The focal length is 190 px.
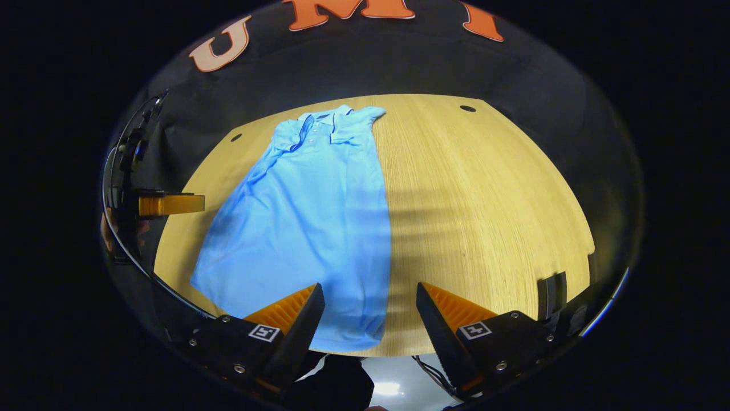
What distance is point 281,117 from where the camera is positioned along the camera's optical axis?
53.8cm

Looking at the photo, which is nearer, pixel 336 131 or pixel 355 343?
pixel 355 343

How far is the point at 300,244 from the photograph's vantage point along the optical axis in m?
0.217

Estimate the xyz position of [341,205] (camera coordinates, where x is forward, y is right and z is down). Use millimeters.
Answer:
(247, -33, -7)

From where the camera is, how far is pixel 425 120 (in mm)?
374

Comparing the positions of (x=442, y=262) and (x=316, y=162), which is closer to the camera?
(x=442, y=262)

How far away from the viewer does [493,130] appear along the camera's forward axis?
1.082 feet

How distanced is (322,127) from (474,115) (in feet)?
1.376

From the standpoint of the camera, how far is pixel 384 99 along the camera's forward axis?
0.501 m

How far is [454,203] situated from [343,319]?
8.38 inches

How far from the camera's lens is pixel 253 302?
0.171 meters

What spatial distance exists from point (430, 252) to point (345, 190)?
0.150m

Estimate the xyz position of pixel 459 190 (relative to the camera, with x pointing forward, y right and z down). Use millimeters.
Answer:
(241, 137, -32)

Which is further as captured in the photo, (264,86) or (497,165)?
(264,86)

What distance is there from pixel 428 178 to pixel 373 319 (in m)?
0.226

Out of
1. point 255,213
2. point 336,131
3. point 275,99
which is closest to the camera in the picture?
point 255,213

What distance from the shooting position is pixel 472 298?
0.510 feet

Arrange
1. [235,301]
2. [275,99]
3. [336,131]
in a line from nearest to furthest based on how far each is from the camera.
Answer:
[235,301] < [336,131] < [275,99]

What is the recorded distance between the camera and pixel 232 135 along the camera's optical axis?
55.6 cm

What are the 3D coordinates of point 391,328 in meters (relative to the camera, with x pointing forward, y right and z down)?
(0.153, 0.027, 0.140)

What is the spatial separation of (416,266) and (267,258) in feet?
0.611

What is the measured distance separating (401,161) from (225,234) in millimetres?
331

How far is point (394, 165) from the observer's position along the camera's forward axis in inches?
11.35
